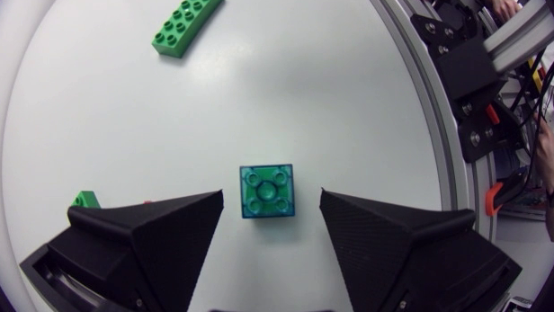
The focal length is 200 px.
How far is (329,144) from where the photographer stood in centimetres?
16.0

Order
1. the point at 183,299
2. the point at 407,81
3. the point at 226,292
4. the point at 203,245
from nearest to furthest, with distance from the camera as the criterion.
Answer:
1. the point at 183,299
2. the point at 203,245
3. the point at 226,292
4. the point at 407,81

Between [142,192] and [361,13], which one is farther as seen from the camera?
[361,13]

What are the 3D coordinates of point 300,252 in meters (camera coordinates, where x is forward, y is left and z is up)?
(0.149, -0.019, -0.076)

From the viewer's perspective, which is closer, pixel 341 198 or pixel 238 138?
pixel 341 198

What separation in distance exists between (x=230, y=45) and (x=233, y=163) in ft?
0.361

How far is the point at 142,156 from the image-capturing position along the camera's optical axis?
0.151 m

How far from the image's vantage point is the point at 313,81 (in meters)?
0.167

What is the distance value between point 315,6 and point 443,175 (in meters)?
0.224

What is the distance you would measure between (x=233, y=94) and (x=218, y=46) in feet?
0.183

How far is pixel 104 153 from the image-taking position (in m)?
0.149

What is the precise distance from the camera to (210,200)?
3.88 inches

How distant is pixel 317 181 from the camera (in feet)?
0.513

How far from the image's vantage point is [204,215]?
92mm

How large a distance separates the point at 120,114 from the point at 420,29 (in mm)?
310

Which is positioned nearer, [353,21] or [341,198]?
[341,198]

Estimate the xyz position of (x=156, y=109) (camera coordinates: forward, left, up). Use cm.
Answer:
(15.7, 10.7, 4.0)

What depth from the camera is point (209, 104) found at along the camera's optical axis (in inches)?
6.29

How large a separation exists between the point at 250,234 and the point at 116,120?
166 mm

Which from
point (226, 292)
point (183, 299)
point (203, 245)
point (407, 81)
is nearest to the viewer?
point (183, 299)

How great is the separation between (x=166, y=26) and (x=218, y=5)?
6.5cm

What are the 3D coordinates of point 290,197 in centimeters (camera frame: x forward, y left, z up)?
(11.7, -0.8, -2.4)

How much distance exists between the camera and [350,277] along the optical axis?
0.079m
